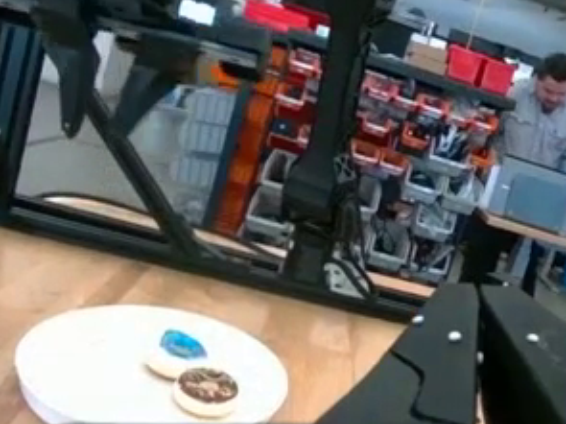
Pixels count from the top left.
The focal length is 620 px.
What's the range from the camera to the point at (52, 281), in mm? 648 mm.
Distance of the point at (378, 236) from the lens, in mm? 2334 mm.
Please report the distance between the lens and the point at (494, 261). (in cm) 245.1 cm.
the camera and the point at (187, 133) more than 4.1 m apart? No.
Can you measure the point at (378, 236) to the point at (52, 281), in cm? 178.3 cm.
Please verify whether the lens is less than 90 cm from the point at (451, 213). No.
